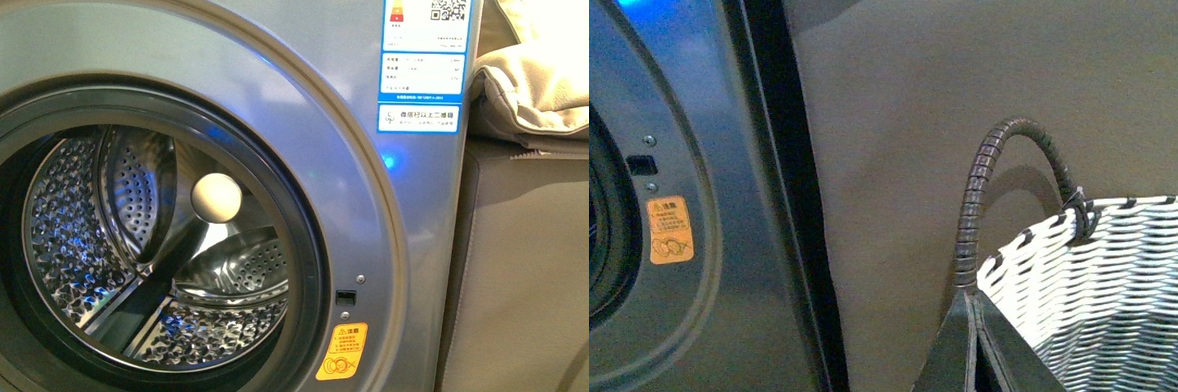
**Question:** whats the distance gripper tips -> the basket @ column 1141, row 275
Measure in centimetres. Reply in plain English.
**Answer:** The basket @ column 1141, row 275 lies roughly 29.6 centimeters from the fingertips.

